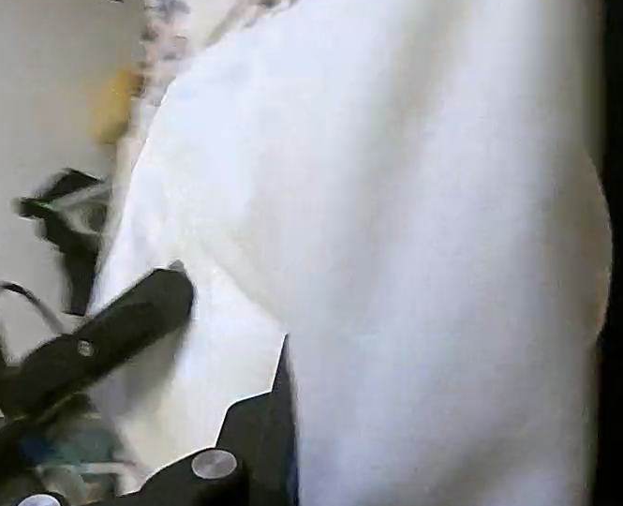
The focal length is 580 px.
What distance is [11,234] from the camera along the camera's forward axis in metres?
1.634

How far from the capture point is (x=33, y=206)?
1.489 metres

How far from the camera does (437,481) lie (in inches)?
2.59

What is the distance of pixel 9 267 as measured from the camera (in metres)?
1.638

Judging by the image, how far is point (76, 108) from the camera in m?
1.697

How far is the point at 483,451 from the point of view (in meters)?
0.063

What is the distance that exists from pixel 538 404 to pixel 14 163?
1.846m

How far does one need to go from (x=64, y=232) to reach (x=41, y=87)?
0.562m

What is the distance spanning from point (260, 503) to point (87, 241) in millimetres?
1444

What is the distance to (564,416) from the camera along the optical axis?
6.1 cm

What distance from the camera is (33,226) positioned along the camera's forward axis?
65.43 inches

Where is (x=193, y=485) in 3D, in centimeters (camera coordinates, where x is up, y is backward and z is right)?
(-3.3, -7.5, -1.7)

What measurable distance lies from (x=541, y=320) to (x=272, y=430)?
0.153 feet

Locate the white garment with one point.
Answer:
(411, 129)

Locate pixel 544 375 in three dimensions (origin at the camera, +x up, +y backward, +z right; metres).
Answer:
(-0.015, -0.062, 0.027)
